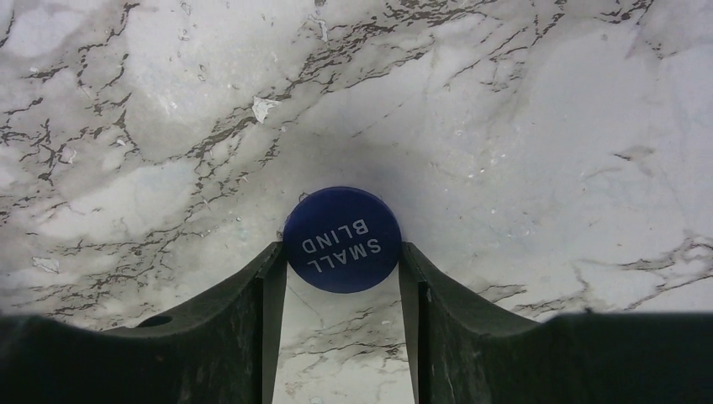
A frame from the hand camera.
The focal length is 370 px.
Where in the image do you see a blue small blind button, and how far from the camera (in mm)? (Use "not visible" if it's out of view.)
=> 340,236, 140 millimeters
How far is the tabletop at 504,126 from where the picture was taken? (Use "not visible" if it's out of view.)
=> The camera is 131 millimeters from the tabletop at 504,126.
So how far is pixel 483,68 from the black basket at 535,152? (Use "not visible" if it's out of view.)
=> not visible
